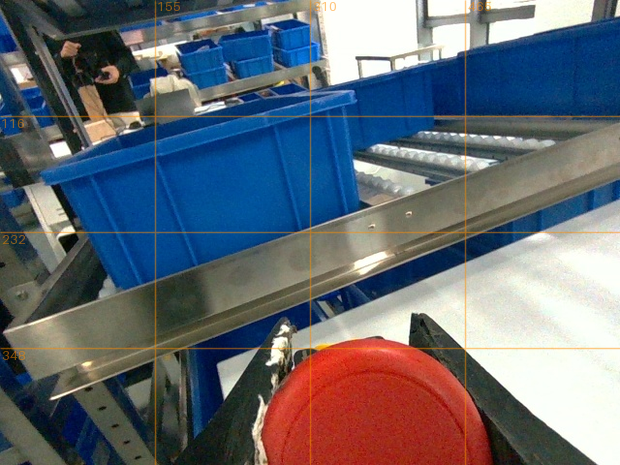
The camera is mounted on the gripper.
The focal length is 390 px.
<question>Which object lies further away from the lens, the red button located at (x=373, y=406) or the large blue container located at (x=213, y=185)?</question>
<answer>the large blue container</answer>
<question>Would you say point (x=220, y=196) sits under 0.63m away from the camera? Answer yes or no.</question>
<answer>yes</answer>
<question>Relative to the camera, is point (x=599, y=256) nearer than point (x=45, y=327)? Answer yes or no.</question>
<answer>no</answer>
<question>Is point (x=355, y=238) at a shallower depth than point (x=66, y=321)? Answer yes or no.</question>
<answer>no</answer>
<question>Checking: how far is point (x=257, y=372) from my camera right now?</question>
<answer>0.073m</answer>
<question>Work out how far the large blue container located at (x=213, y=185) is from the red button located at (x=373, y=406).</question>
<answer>0.416m</answer>
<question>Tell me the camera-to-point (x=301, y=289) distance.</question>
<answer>0.524m</answer>
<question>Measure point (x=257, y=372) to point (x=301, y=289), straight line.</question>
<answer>0.453m</answer>
